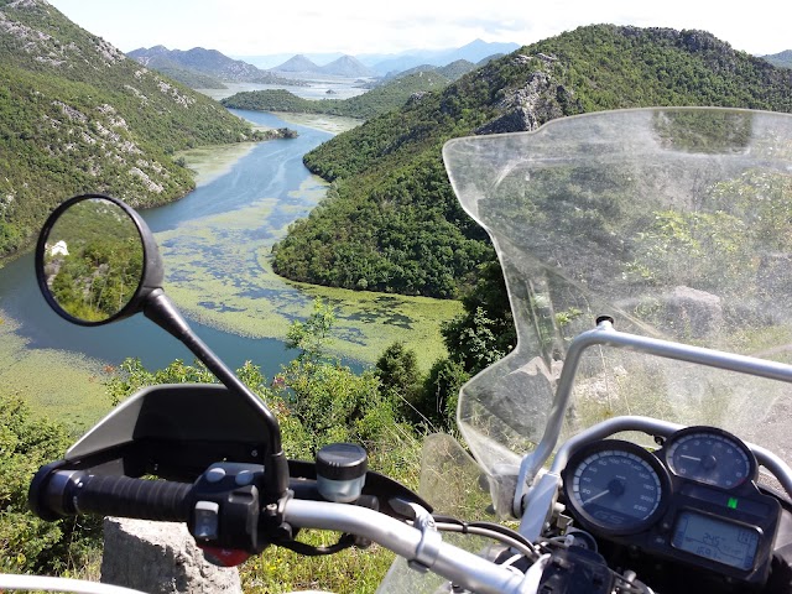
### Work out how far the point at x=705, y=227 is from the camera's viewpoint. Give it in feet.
4.3

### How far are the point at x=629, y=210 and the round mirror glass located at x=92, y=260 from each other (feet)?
2.2

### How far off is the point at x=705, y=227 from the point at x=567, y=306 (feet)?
0.6

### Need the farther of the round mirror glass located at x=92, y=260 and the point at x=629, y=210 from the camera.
point at x=629, y=210

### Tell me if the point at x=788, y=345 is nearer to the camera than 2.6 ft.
no

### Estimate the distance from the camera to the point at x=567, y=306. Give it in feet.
4.4

